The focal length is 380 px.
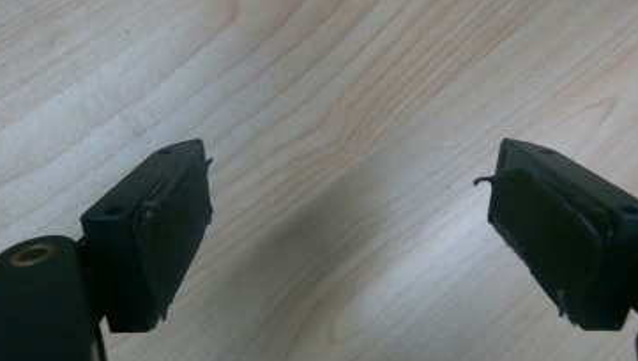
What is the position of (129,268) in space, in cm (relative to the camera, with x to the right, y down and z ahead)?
(-3.5, 1.6, 7.1)

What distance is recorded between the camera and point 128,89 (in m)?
0.14

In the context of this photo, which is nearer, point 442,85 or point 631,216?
point 631,216

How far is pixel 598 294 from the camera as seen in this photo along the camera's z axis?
71mm

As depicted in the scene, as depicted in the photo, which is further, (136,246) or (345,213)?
(345,213)

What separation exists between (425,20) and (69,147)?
0.14 meters

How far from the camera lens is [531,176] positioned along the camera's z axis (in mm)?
86

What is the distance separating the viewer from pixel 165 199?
0.258 ft

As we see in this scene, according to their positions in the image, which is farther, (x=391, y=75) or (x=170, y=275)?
(x=391, y=75)

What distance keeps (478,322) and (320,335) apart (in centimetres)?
5.9

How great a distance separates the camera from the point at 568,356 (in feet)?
0.47

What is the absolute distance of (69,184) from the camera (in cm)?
13.5

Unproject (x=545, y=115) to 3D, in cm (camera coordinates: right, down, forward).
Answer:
(9.4, -2.7, 15.6)

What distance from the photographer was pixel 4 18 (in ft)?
0.46

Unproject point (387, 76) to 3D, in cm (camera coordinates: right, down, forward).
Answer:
(2.7, -4.1, 15.1)

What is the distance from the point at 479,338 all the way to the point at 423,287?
1.11 inches

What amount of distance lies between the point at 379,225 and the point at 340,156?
3.0 centimetres

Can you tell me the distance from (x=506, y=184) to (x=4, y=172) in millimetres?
161

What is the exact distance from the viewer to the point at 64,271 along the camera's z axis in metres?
0.06

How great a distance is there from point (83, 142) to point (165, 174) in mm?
75

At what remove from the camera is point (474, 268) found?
14.6 cm
